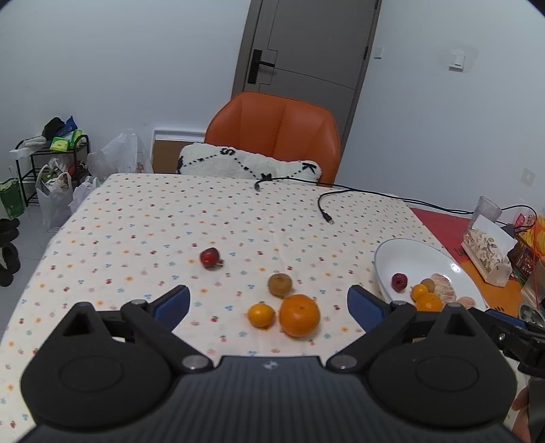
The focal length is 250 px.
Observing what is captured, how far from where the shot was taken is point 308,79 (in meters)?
1.50

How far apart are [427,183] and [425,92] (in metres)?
0.49

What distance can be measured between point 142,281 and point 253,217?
0.21 m

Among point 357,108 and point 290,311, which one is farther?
point 357,108

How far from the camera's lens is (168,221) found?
14.37 inches

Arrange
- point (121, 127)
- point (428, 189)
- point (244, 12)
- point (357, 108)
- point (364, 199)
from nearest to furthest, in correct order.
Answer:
point (364, 199)
point (428, 189)
point (244, 12)
point (121, 127)
point (357, 108)

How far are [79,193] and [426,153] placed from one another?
1.86 metres

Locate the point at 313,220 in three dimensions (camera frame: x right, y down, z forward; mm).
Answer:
(77, -14, 452)

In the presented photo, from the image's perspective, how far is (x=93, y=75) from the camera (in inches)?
45.73

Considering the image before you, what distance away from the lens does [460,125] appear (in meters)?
0.83

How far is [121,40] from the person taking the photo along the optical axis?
1.08 m

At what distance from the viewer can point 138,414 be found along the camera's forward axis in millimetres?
37

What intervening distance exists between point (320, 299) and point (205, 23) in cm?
168.9

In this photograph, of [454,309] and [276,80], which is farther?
[276,80]

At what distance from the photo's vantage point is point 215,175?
79.3 cm

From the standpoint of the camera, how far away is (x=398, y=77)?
1191mm

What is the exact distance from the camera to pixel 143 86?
1322 mm

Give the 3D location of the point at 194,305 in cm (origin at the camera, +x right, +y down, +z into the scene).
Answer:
(-8.1, 8.2, 25.3)

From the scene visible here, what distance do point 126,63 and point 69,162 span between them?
29.72 inches

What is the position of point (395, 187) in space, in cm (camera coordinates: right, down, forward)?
(70.2, -22.9, 129.5)

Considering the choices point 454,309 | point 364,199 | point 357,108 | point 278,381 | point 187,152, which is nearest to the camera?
point 278,381

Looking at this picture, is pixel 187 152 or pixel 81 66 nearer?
pixel 187 152

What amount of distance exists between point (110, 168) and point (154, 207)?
1.27 m
